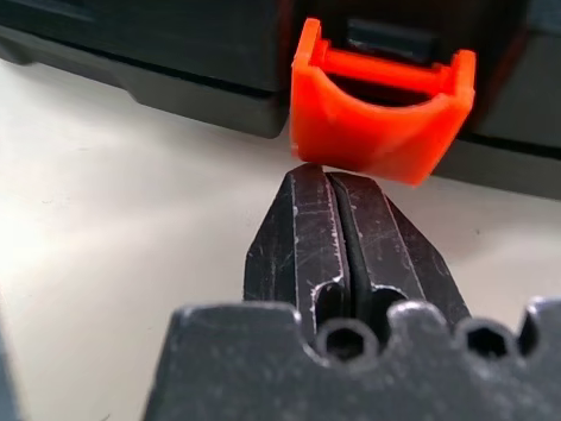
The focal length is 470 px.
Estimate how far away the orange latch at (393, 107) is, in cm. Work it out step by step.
Real span: about 2.7 cm
Endpoints: (291, 87), (463, 122)
Span in pixels = sqrt((463 - 291)^2 + (122 - 87)^2) = 176 px
Depth = focal length * real span / span in pixels = 470 * 2.7 / 176 = 7.2 cm
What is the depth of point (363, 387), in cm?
4.4
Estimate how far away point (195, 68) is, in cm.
9.1
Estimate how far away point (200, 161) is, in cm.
12.5
